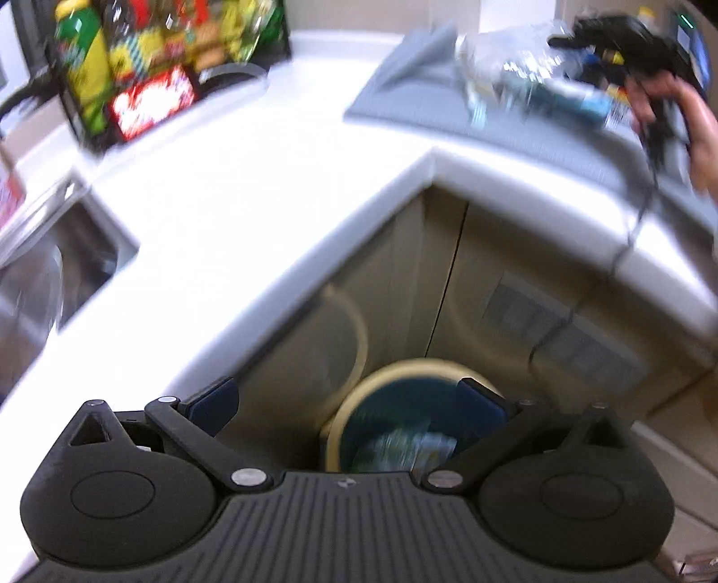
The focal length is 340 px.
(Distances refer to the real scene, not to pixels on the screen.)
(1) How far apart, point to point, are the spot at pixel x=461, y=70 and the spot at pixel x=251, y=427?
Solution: 52.5 cm
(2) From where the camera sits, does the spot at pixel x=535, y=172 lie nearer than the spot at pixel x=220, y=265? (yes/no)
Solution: no
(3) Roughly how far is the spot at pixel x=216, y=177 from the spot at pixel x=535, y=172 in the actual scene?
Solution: 30.3 cm
